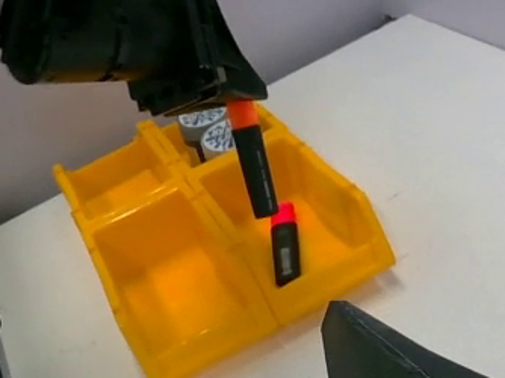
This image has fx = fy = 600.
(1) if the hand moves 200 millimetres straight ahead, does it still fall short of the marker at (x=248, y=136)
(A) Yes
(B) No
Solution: (A) Yes
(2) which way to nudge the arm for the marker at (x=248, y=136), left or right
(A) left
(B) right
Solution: (B) right
